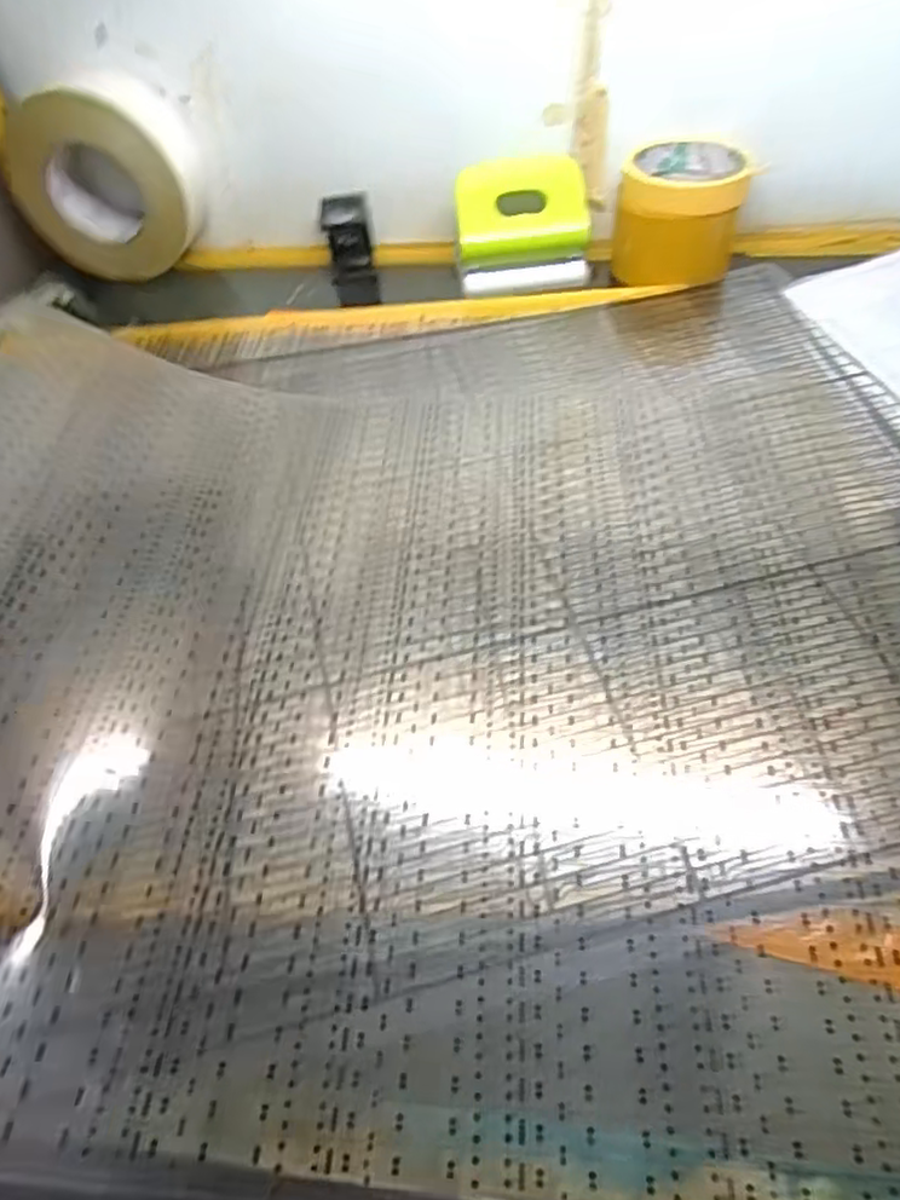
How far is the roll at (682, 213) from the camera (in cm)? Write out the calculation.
Opposite edges: (682, 138), (682, 287)
Actual size ≈ 11.3 cm
Size in pixels = 287 - 138 = 149 px
Focal length ≈ 740 px
Depth = focal length * actual size / size in pixels = 740 * 11.3 / 149 = 56.1 cm
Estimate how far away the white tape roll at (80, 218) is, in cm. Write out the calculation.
Opposite edges: (102, 75), (103, 279)
Actual size ≈ 16.9 cm
Size in pixels = sqrt((103 - 102)^2 + (279 - 75)^2) = 204 px
Depth = focal length * actual size / size in pixels = 740 * 16.9 / 204 = 61.3 cm
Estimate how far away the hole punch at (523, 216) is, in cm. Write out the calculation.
Opposite edges: (521, 157), (521, 293)
Actual size ≈ 10.5 cm
Size in pixels = 293 - 157 = 136 px
Depth = focal length * actual size / size in pixels = 740 * 10.5 / 136 = 57.1 cm
